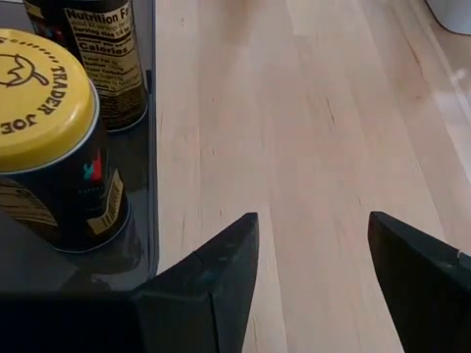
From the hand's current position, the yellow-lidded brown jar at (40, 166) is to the left.
